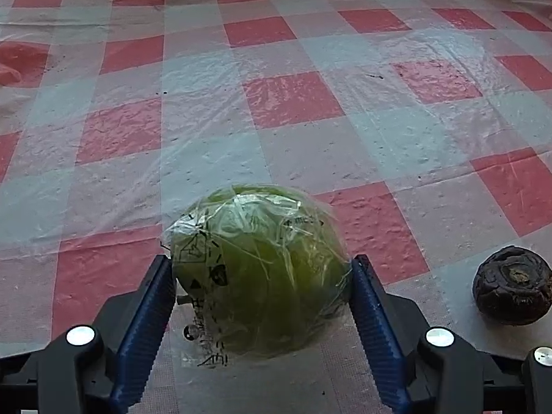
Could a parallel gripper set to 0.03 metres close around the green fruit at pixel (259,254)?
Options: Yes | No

No

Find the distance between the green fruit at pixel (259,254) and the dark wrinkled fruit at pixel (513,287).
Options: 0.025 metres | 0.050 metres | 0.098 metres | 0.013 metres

0.098 metres

